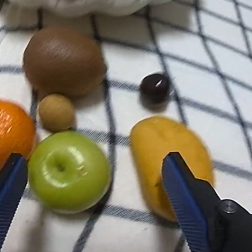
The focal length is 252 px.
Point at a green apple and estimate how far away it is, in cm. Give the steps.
Pixel: (68, 170)
Edges: (38, 143), (98, 202)
Span in pixels = √((98 - 38)² + (202 - 143)²) = 84 px
Real span ≈ 4.7 cm
Distance = focal length × real span / span in pixels = 252 × 4.7 / 84 = 14.1 cm
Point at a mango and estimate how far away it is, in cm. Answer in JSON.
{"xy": [165, 138], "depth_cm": 15.3}
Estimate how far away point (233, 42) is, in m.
0.251
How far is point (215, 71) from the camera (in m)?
0.225
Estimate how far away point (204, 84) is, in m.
0.216
